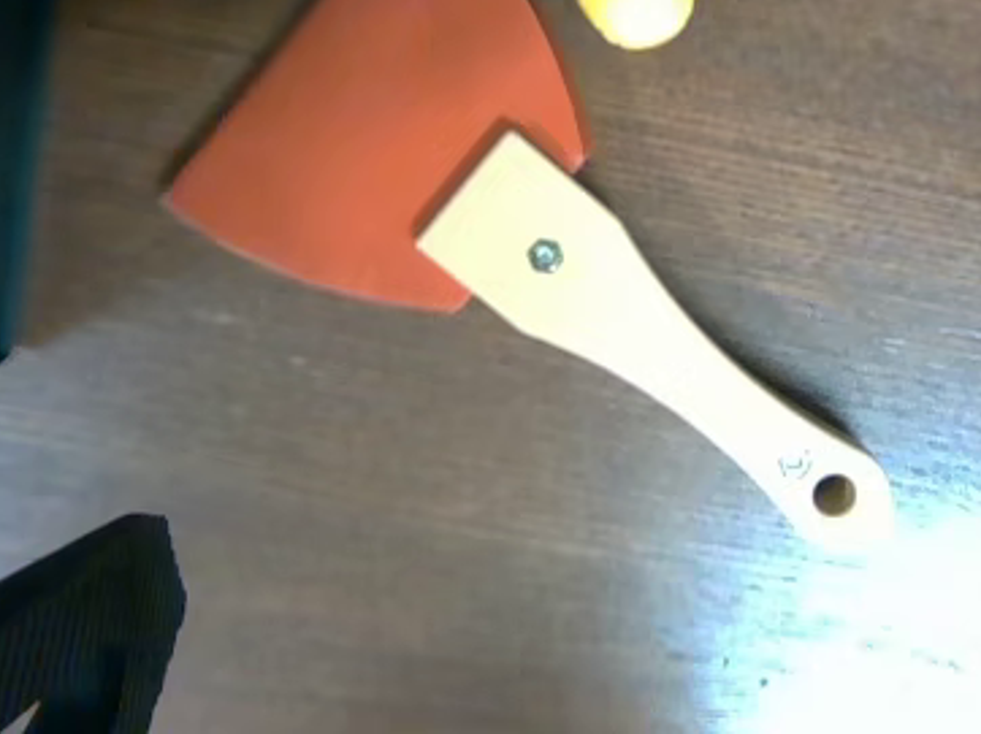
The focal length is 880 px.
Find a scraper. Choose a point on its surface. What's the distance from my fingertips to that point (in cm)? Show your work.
Where the fingertips would meet: at (597, 566), depth ≈ 9.5 cm
Scraper: at (375, 177), depth ≈ 20.0 cm
Ahead = object depth - fingertip depth = 20.0 - 9.5 = 10.5 cm
Right of the fingertips ≈ -5.1 cm
Down from the fingertips ≈ -5.0 cm
Total distance = sqrt(ahead^2 + right^2 + down^2) = sqrt(10.5^2 + (-5.1)^2 + (-5.0)^2) = 12.7 cm
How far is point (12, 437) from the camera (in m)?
0.215
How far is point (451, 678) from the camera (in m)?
0.225
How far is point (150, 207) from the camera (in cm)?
21.0
